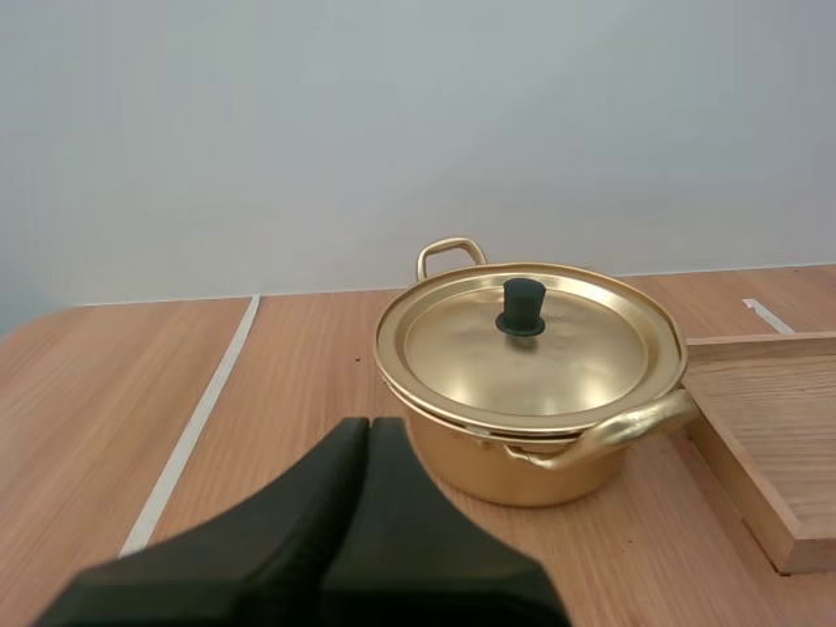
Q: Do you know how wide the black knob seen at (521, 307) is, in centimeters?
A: 2.0 cm
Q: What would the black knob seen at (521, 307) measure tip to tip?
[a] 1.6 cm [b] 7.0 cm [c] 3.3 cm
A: [c]
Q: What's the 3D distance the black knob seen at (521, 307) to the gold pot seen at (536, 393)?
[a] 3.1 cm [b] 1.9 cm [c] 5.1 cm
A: [c]
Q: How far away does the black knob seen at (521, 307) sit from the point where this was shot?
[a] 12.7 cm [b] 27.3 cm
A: [b]
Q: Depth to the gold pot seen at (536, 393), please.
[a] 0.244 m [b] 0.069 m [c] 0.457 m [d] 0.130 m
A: [a]
